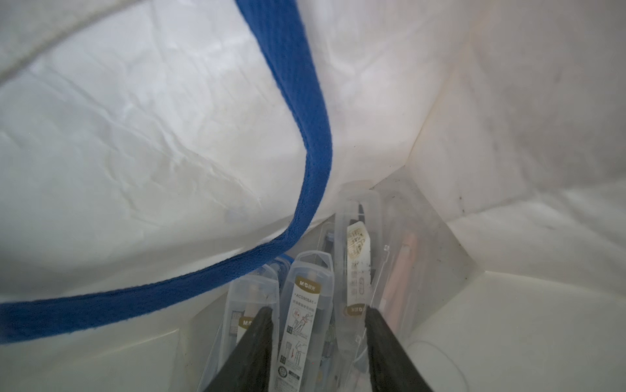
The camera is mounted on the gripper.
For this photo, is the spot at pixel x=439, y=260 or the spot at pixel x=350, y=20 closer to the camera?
the spot at pixel x=350, y=20
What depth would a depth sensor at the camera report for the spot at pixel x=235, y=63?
3.0 inches
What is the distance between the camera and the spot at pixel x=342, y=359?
7.4 inches
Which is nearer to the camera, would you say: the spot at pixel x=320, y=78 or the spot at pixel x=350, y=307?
the spot at pixel x=320, y=78
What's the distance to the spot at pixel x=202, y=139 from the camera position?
4.1 inches
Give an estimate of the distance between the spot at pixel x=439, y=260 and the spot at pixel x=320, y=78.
7.7 inches
